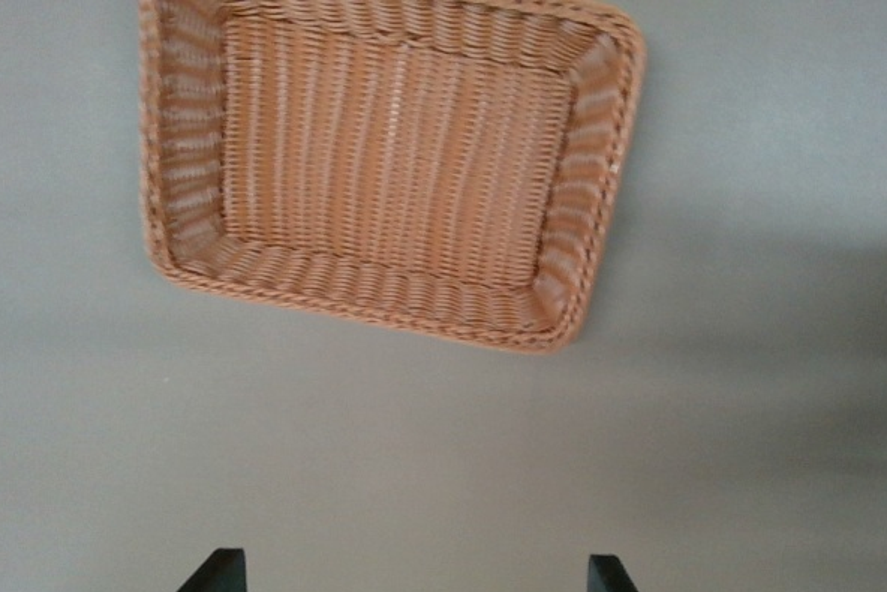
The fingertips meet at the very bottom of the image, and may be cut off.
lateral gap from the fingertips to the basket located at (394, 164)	0.039 metres to the left.
